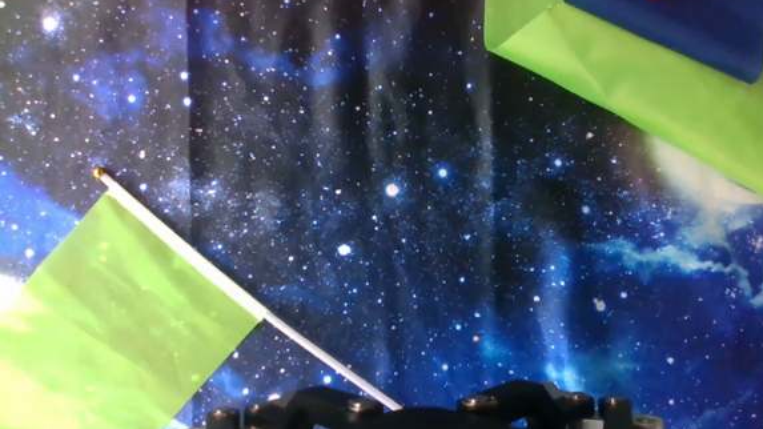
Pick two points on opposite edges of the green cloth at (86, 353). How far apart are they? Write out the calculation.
Real size ≈ 13.4 cm
Opposite edges: (21, 295), (166, 424)
Apparent size = sqrt((166 - 21)^2 + (424 - 295)^2) = 194 px
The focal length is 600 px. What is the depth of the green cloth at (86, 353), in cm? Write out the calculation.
Distance = focal length * real size / apparent size = 600 * 13.4 / 194 = 41.4 cm
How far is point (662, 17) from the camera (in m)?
0.396
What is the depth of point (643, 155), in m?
0.423
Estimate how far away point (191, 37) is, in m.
0.419
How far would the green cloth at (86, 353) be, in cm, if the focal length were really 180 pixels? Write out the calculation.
Distance = focal length * real size / apparent size = 180 * 13.4 / 194 = 12.4 cm
